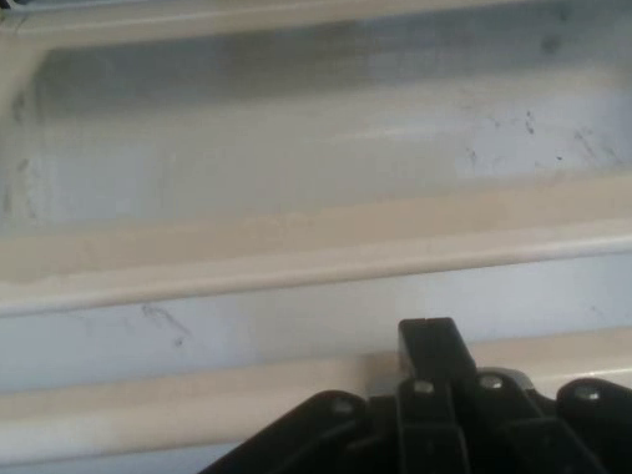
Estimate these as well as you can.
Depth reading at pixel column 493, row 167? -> 38.6 centimeters
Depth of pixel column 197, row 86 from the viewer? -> 40.4 centimeters
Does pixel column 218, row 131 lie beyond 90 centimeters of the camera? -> no
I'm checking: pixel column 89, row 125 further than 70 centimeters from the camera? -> no
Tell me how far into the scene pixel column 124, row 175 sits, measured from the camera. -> 38.8 centimeters
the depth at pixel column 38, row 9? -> 37.8 centimeters
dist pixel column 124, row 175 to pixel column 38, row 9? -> 9.2 centimeters
